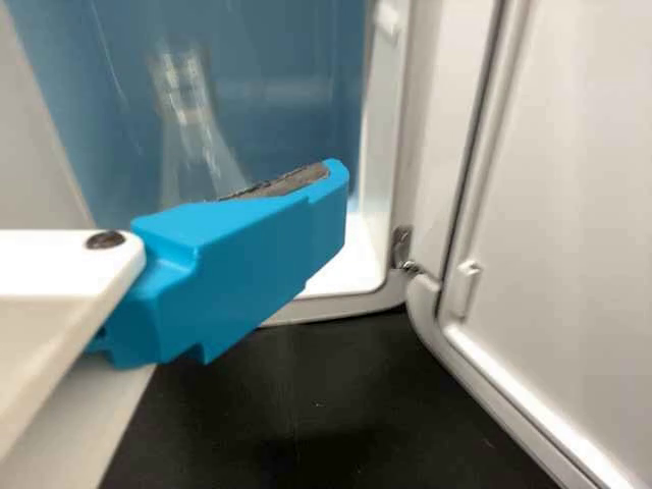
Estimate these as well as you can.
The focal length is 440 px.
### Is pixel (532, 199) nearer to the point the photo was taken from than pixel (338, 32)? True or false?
True.

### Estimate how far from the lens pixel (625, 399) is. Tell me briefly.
Maybe 17.8 cm.

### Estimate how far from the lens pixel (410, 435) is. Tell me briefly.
Its depth is about 25.0 cm.

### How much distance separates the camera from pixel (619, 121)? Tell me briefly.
Roughly 14.6 cm.

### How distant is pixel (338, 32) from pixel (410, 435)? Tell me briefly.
About 33.0 cm.

